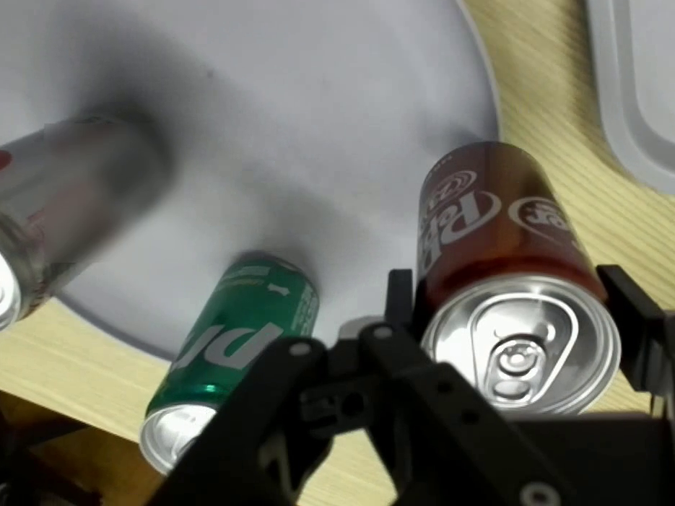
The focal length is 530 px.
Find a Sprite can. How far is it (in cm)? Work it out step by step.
Location: (253, 311)
Endpoints: (143, 423), (301, 270)
Size in the image = √((301 − 143)² + (423 − 270)²) = 220 px
Actual size ≈ 10.7 cm
Depth = focal length × actual size / size in the image = 530 × 10.7 / 220 = 25.8 cm
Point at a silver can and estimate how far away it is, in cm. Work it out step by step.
Location: (65, 195)
Endpoints: (14, 142), (70, 279)
Size in the image = √((70 − 14)² + (279 − 142)²) = 148 px
Actual size ≈ 5.4 cm
Depth = focal length × actual size / size in the image = 530 × 5.4 / 148 = 19.3 cm
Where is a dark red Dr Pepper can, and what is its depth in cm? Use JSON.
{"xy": [491, 209], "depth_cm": 16.1}
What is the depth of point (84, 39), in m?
0.236
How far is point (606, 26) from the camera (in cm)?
22.2
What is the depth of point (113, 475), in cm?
161.4
